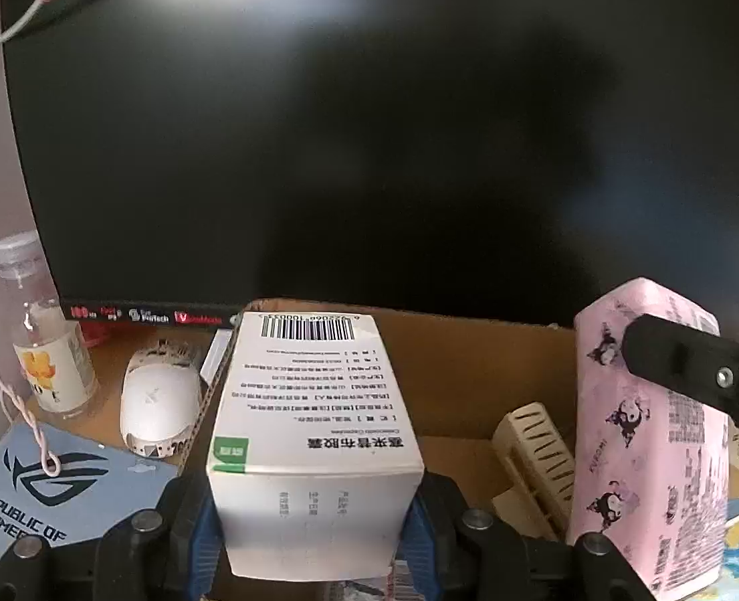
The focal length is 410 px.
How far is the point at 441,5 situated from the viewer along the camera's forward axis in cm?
14.0

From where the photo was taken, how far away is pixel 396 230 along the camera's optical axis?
0.201m

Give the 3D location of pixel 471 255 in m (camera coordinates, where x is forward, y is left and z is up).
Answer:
(0.211, -0.053, 0.024)

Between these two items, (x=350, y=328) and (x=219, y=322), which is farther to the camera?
(x=219, y=322)

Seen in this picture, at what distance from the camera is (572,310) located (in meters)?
0.234

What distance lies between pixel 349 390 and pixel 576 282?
17.8cm

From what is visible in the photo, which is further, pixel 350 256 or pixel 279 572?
pixel 350 256

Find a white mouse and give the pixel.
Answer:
[157, 407]

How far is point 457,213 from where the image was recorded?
197 millimetres

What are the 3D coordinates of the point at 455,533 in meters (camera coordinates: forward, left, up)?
(0.073, -0.019, -0.047)

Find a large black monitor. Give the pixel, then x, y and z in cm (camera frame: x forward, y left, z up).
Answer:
(384,119), at (17.0, -0.9, 7.9)

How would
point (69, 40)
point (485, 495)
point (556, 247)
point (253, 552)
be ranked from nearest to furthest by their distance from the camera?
point (253, 552), point (69, 40), point (556, 247), point (485, 495)

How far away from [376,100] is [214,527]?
16.7 cm

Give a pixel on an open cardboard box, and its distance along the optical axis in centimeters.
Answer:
(451, 360), 23.6 centimeters

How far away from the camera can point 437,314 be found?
0.229 meters

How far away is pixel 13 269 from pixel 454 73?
10.68 inches

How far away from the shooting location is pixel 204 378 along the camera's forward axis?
0.936 feet

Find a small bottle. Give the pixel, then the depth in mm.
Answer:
[47, 347], 212 mm

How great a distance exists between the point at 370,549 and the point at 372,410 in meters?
0.036

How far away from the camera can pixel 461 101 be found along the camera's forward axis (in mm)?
166

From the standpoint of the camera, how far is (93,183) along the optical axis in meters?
0.172
